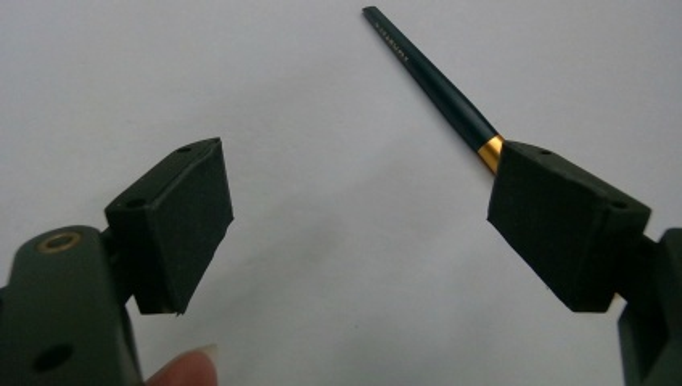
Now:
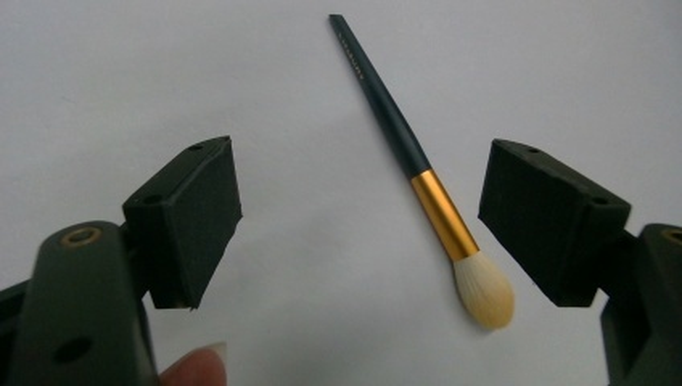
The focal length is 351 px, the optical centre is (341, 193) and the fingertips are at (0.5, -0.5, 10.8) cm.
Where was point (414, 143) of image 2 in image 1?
[473, 112]
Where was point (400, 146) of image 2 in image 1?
[458, 118]
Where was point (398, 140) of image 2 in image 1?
[455, 112]
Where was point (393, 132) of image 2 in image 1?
[448, 105]
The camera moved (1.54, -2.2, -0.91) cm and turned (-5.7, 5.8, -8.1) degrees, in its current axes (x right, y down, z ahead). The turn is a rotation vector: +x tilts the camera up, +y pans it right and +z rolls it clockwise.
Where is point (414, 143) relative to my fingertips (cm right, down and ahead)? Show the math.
In image 1: (473, 112)
Lens distortion: small
Without the rotation = (473, 112) rotated by (5.7, -5.8, 8.1) degrees = (449, 95)
Shift in y = 95 − 143 = -48 px
Pixels from centre = 95 − 193 = -98 px
Depth = (focal length × move down − pixels from centre × move ahead) ÷ shift = (351 × (-2.2) − (-98) × (-0.91)) ÷ (-48) = (-772.2 − 89.18) ÷ (-48) = -861.38 ÷ (-48) = 17.9 cm
Right of the camera = (x − centre x) × depth ÷ focal length = (414 − 341) × 17.9 ÷ 351 = 3.7 cm
Down from the camera = (y − centre y) × depth ÷ focal length = (143 − 193) × 17.9 ÷ 351 = -2.5 cm
Offset = (right, down, depth) − fingertips = (3.7, -2.5, 17.9) − (0.5, -0.5, 10.8) = (3.2, -2.0, 7.1) cm
Between the fingers? no
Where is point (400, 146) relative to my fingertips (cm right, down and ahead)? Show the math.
In image 1: (458, 118)
Lens distortion: small
Without the rotation = (458, 118) rotated by (5.7, -5.8, 8.1) degrees = (434, 98)
Shift in y = 98 − 146 = -48 px
Pixels from centre = 98 − 193 = -95 px
Depth = (focal length × move down − pixels from centre × move ahead) ÷ shift = (351 × (-2.2) − (-95) × (-0.91)) ÷ (-48) = (-772.2 − 86.45) ÷ (-48) = -858.65 ÷ (-48) = 17.9 cm
Right of the camera = (x − centre x) × depth ÷ focal length = (400 − 341) × 17.9 ÷ 351 = 3.0 cm
Down from the camera = (y − centre y) × depth ÷ focal length = (146 − 193) × 17.9 ÷ 351 = -2.4 cm
Offset = (right, down, depth) − fingertips = (3.0, -2.4, 17.9) − (0.5, -0.5, 10.8) = (2.5, -1.9, 7.1) cm
Between the fingers? no
